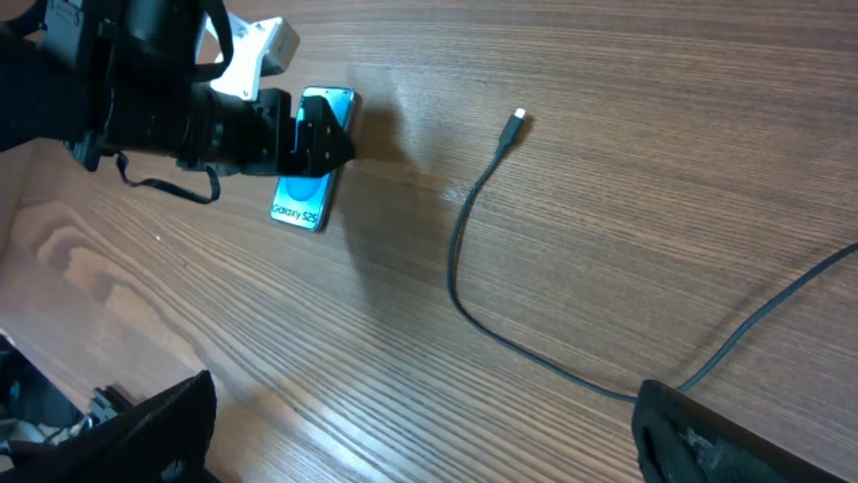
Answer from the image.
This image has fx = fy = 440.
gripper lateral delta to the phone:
left 124 millimeters
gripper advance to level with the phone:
341 millimeters
